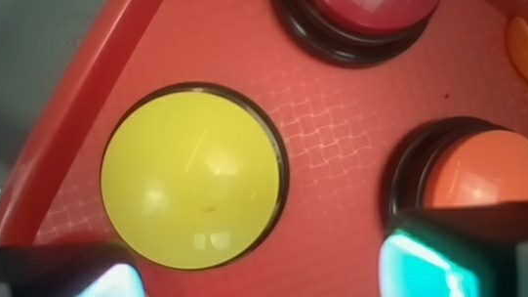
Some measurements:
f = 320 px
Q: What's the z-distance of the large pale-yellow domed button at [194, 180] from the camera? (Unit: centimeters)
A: Roughly 12.4 centimeters.
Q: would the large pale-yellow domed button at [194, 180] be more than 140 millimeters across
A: No.
